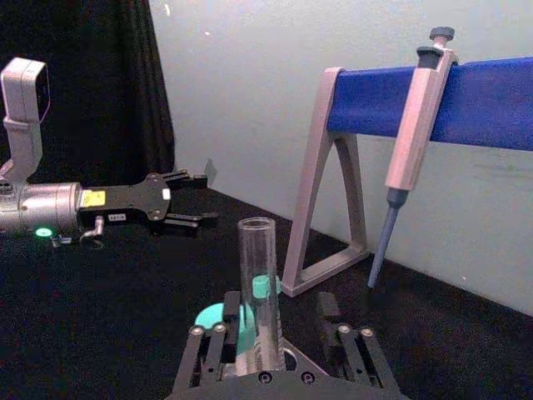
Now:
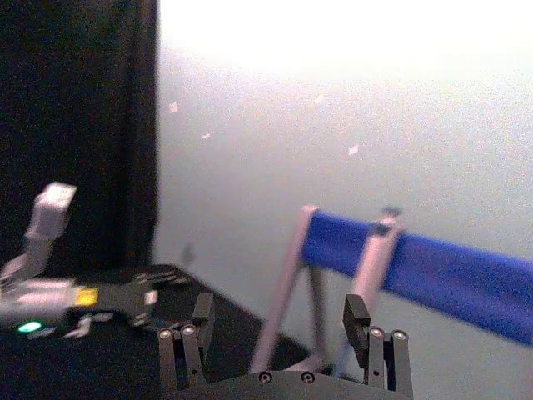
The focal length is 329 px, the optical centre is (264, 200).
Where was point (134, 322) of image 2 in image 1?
[151, 218]
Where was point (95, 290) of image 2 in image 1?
[103, 191]
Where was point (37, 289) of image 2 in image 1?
[40, 192]
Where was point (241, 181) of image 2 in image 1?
[252, 74]
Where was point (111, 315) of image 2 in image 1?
[126, 214]
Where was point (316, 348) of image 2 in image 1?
[352, 237]
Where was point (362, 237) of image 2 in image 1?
[402, 86]
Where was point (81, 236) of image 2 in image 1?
[99, 165]
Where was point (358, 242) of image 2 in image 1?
[397, 93]
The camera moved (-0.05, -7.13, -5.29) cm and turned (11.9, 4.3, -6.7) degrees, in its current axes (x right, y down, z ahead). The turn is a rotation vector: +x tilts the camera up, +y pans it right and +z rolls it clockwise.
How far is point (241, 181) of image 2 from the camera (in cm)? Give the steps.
Same point in image 1: (252, 74)
Lens distortion: small
Corrected for the turn = (252, 74) rotated by (-11.9, -4.3, 6.7) degrees = (239, 145)
Disparity in y = 145 - 181 = -36 px
Pixels from centre = 145 - 200 = -55 px
Depth = (focal length * move down - pixels from centre * move ahead) / disparity = (329 * (-7.13) - (-55) * (-5.29)) / (-36) = (-2345.77 - 290.95) / (-36) = -2636.72 / (-36) = 73.2 cm
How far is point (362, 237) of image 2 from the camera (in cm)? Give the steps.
Same point in image 1: (402, 86)
Lens distortion: small
Corrected for the turn = (402, 86) rotated by (-11.9, -4.3, 6.7) degrees = (376, 174)
Disparity in y = 174 - 237 = -63 px
Pixels from centre = 174 - 200 = -26 px
Depth = (focal length * move down - pixels from centre * move ahead) / disparity = (329 * (-7.13) - (-26) * (-5.29)) / (-63) = (-2345.77 - 137.54) / (-63) = -2483.31 / (-63) = 39.4 cm
